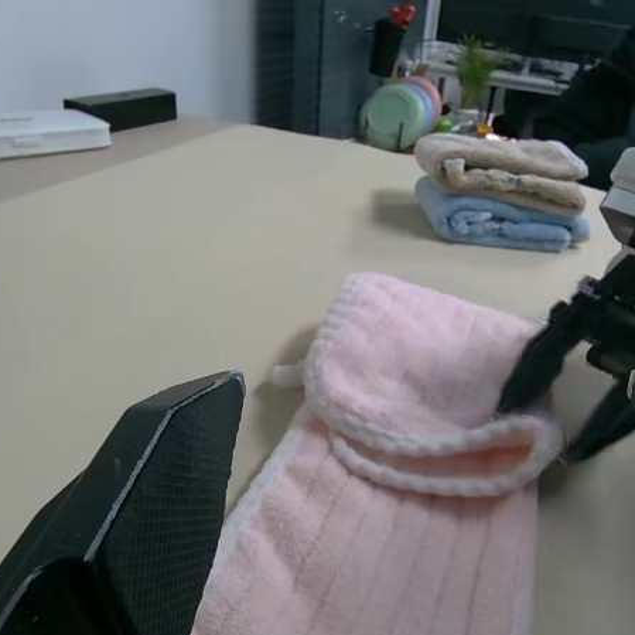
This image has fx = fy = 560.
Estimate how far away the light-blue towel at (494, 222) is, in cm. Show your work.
Actual span ≈ 15.8 cm
Edge pixels: (420, 204), (575, 243)
Apparent span = sqrt((575 - 420)^2 + (243 - 204)^2) = 160 px
Depth = focal length * actual span / apparent span = 560 * 15.8 / 160 = 55.3 cm
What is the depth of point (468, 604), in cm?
20.3
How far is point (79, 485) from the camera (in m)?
0.064
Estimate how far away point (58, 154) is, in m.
0.642
